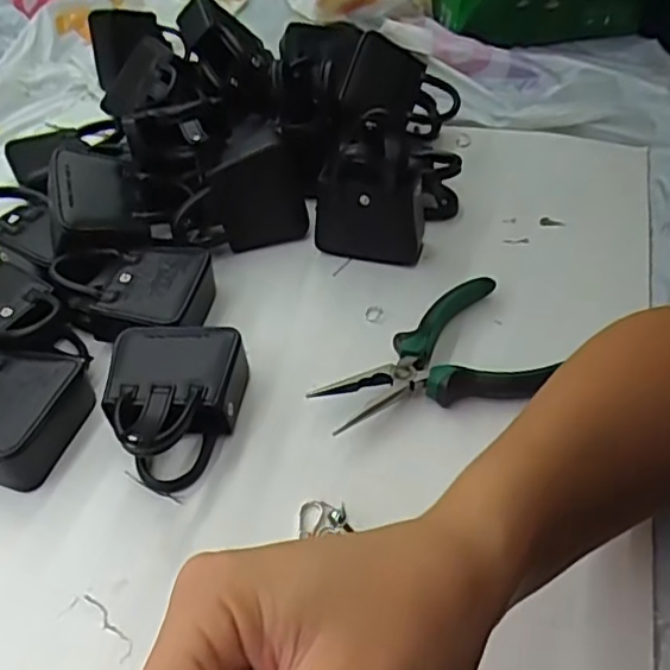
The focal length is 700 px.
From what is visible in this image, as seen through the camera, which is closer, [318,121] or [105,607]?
[105,607]

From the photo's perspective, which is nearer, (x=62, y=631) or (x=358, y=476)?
(x=62, y=631)

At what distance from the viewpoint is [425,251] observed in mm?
529

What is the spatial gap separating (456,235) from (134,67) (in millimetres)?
312

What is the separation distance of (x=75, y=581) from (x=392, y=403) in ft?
0.636

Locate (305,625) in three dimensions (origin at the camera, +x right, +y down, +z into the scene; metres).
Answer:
(-0.007, 0.072, 0.174)

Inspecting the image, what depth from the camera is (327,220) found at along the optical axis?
509 mm

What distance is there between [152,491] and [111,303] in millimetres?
129

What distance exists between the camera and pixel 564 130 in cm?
62.8

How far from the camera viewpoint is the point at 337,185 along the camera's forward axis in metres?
0.488

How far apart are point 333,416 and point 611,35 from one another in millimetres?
619

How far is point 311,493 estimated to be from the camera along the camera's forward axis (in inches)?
15.02

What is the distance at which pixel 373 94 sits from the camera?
0.635 meters

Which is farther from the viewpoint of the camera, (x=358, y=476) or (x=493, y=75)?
(x=493, y=75)

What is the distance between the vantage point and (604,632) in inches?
12.64

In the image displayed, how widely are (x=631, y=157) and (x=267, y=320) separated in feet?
1.209

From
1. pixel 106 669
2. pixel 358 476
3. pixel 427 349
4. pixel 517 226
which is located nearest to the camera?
pixel 106 669

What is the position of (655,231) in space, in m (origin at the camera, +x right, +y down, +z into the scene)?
(0.240, -0.078, 0.527)

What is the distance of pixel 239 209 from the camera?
51.3 centimetres

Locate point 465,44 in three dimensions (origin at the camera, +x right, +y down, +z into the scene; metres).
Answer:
(0.134, -0.299, 0.723)

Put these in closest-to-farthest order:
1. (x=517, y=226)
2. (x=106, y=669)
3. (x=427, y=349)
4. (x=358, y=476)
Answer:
(x=106, y=669) < (x=358, y=476) < (x=427, y=349) < (x=517, y=226)

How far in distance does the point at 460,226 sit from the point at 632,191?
160 mm

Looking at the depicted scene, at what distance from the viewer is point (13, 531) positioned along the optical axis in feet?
1.227
